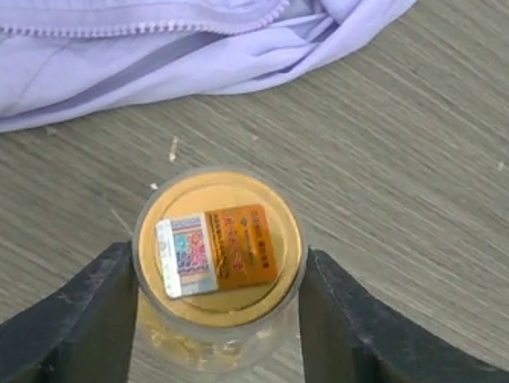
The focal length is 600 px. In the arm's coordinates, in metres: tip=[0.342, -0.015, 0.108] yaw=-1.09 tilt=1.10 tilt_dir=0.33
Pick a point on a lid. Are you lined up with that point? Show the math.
Lid: pixel (203, 189)
Where the gripper would land, going straight down: (214, 259)
Offset right in the picture ≈ -0.006 m
Offset up in the picture ≈ 0.014 m
Picture right, in the arm's axes = (cos(yaw), sin(yaw)) = (cos(-1.09), sin(-1.09)) = (0.462, -0.887)
Picture up, in the arm's axes = (-sin(yaw), cos(yaw)) = (0.887, 0.462)
Move = offset right · picture right + offset up · picture up = -0.006 · (0.462, -0.887) + 0.014 · (0.887, 0.462) = (0.010, 0.012) m
New position = tip + move = (0.342, -0.015) + (0.010, 0.012) = (0.352, -0.003) m
Distance to move = √(0.010² + 0.012²) = 0.016 m
Lined up (within 0.02 m)? 0.016 < 0.02, so yes
